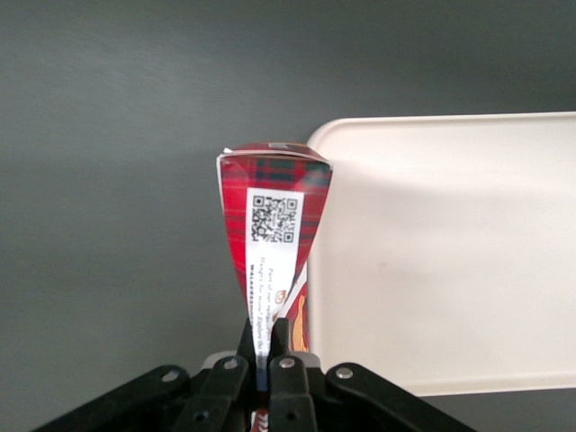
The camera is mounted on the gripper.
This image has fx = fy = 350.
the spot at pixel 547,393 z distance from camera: 356 millimetres
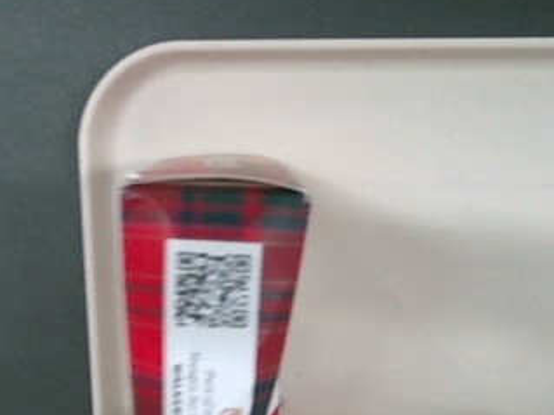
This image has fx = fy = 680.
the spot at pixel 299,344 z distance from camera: 244 millimetres
